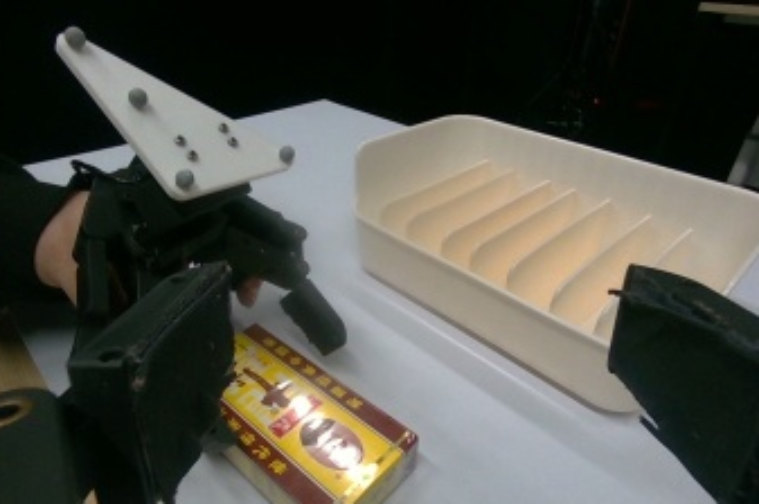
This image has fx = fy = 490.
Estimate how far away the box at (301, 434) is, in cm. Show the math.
Physical size ≈ 6.1 cm
Endpoints: (261, 492), (339, 381)
Size in the image = √((339 - 261)² + (492 - 381)²) = 136 px
Depth = focal length × physical size / size in the image = 490 × 6.1 / 136 = 22.0 cm
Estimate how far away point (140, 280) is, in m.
0.21
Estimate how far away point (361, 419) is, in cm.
23.0
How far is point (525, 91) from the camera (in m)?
1.67
